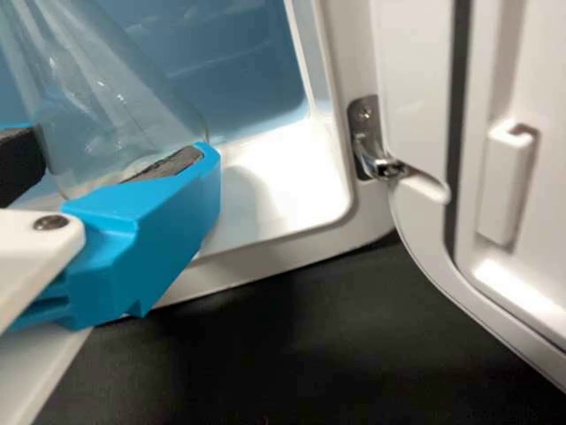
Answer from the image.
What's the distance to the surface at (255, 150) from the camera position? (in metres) Around 0.213 metres.
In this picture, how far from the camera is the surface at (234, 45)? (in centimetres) Around 18.9 centimetres.
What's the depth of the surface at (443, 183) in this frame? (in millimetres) Around 111 millimetres.
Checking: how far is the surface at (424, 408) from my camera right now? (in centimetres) Around 12.9 centimetres.
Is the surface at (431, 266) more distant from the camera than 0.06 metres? Yes.
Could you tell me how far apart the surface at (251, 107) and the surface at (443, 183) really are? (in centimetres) Around 12.9 centimetres.
